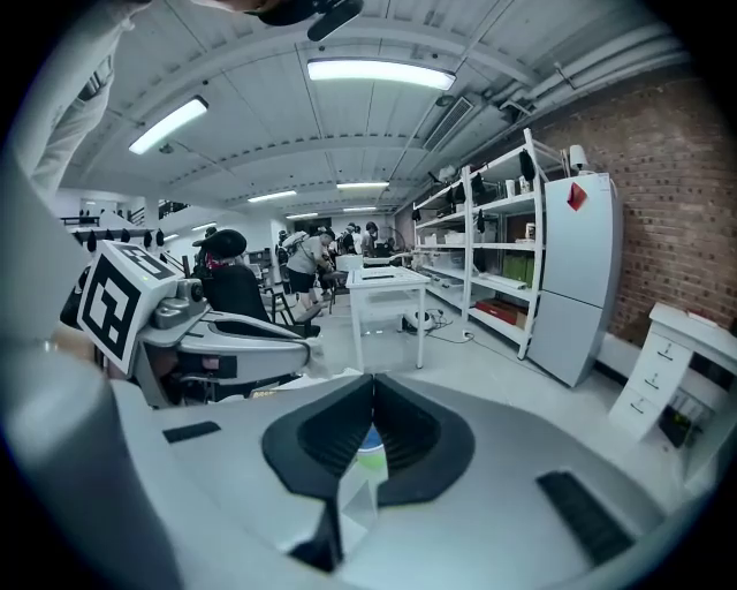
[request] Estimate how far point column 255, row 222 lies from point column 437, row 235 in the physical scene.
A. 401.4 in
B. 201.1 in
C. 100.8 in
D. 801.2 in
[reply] B. 201.1 in
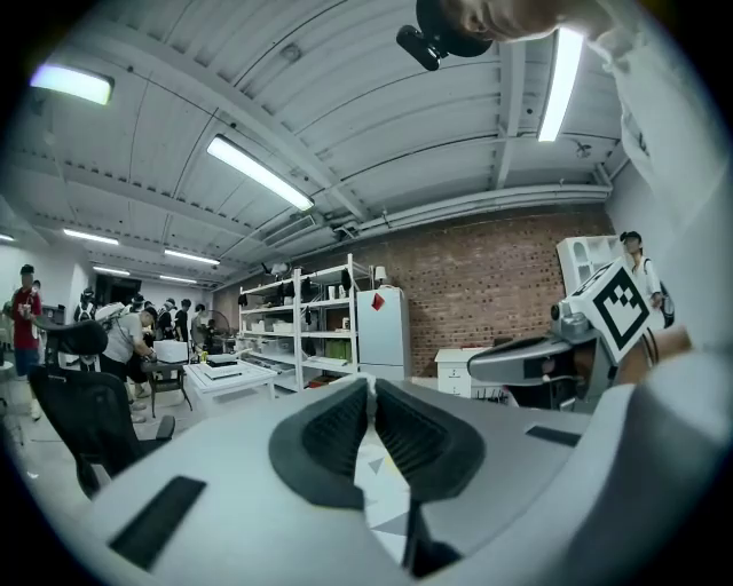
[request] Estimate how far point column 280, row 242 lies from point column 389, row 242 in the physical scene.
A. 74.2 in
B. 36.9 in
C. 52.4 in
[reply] A. 74.2 in
